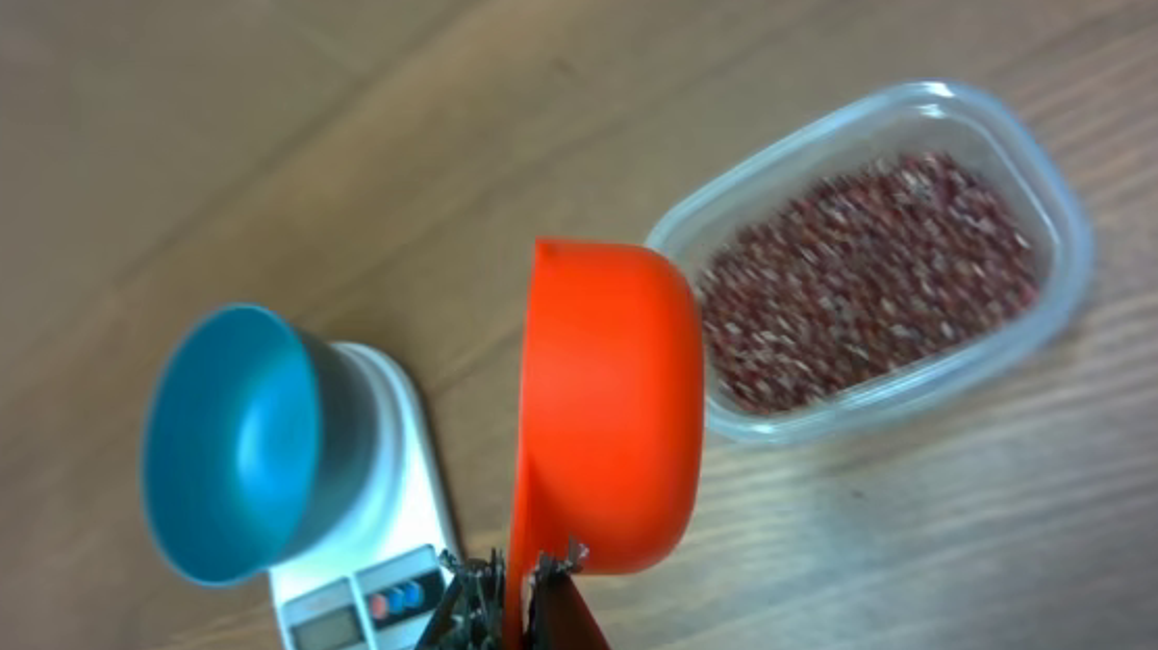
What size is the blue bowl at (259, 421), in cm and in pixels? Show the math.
Physical size ≈ 16.5 cm
Edges: (180, 571), (314, 338)
Size in the image = √((314 − 180)² + (571 − 338)²) = 269 px
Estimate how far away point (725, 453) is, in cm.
35.1
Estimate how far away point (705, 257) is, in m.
0.33
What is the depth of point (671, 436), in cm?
9.6
